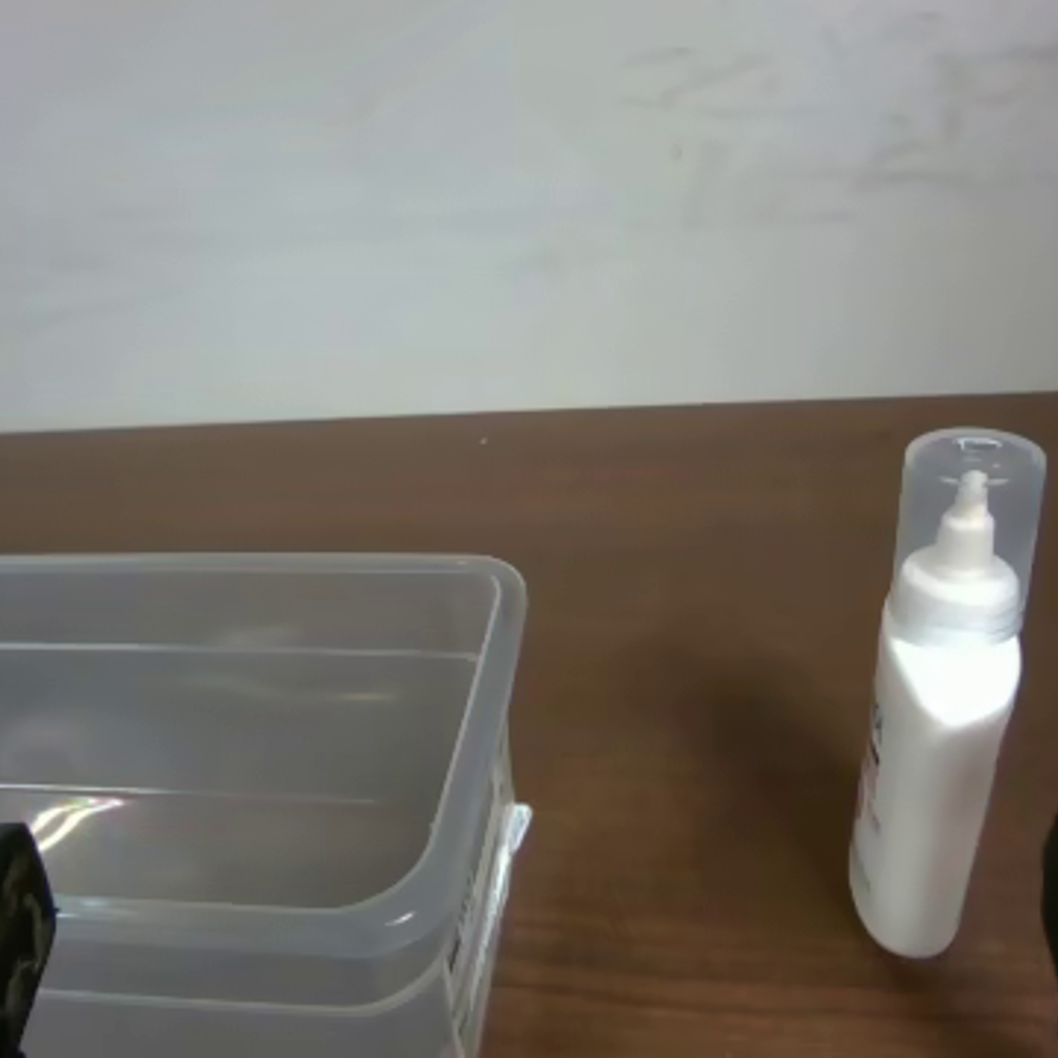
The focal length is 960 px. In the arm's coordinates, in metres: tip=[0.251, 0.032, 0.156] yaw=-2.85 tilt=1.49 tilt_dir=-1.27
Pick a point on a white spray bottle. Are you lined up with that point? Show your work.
White spray bottle: at (941, 706)
Going straight down, the gripper lands: below the image
Offset right in the image ≈ 0.094 m
Offset up in the image ≈ 0.108 m
Image right, in the arm's axes = (cos(yaw), sin(yaw)) = (cos(-2.85), sin(-2.85)) = (-0.958, -0.287)
Image up, in the arm's axes = (-sin(yaw), cos(yaw)) = (0.287, -0.958)
Move = offset right × image right + offset up × image up = 0.094 × (-0.958, -0.287) + 0.108 × (0.287, -0.958) = (-0.059, -0.130) m
New position = tip + move = (0.251, 0.032) + (-0.059, -0.130) = (0.192, -0.098) m
Length of the move = √((-0.059)² + (-0.130)²) = 0.143 m
Lined up (within 0.02 m)? 0.143 ≥ 0.02, so no
